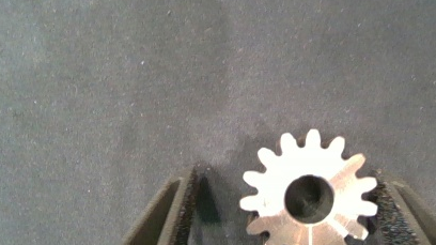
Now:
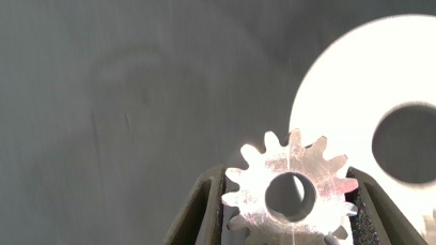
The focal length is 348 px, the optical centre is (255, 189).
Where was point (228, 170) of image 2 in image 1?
moved
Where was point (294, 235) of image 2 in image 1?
moved
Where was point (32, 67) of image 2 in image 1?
out of view
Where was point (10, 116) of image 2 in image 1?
out of view
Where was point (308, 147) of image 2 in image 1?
moved
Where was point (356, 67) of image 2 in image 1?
out of view
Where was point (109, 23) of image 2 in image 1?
out of view
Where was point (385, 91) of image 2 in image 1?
out of view
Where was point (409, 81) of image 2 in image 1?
out of view
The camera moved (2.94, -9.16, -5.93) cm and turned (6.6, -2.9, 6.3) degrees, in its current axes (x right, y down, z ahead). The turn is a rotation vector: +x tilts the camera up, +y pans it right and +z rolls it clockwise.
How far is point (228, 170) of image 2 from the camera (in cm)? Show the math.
Same point in image 1: it moved, so can't triangulate
Depth by eye ≈ 10.7 cm
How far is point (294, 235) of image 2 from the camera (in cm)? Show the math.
Same point in image 1: it moved, so can't triangulate
Depth by eye ≈ 10.5 cm
